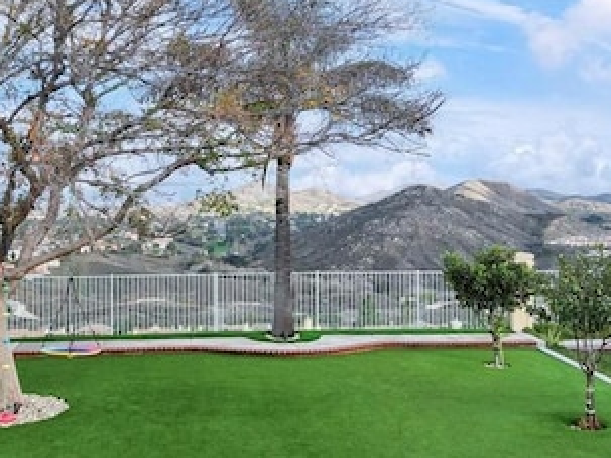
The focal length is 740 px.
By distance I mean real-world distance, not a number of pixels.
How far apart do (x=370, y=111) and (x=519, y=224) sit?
38.2 ft

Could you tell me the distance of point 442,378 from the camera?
10.3 m

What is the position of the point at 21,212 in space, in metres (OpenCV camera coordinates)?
(-2.98, -0.17, 7.56)

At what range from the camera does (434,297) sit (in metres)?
14.7

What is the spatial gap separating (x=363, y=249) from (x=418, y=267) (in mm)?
2680

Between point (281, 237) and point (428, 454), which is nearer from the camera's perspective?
point (428, 454)

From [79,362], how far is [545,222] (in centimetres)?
1623

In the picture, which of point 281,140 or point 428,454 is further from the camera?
point 281,140

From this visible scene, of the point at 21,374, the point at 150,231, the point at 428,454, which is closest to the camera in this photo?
the point at 428,454

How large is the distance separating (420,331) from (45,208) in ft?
27.0

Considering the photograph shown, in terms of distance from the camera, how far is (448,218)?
68.7ft

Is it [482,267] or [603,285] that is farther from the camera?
[482,267]

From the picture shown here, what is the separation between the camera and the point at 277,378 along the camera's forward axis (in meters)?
10.2

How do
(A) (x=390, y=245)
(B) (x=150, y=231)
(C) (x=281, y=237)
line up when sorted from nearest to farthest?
(B) (x=150, y=231)
(C) (x=281, y=237)
(A) (x=390, y=245)

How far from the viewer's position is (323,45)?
11.5 m

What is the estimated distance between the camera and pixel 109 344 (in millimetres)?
12527

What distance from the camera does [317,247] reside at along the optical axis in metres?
19.6

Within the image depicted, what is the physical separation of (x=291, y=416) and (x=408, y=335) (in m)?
5.90

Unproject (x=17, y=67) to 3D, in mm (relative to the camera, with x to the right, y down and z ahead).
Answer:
(-2914, -1628, 7298)

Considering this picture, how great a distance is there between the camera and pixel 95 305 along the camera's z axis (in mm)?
13833

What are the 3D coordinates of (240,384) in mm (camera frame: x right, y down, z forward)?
(-864, 2058, 9734)

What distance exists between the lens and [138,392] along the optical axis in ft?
29.7

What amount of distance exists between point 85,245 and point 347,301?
7.59 m
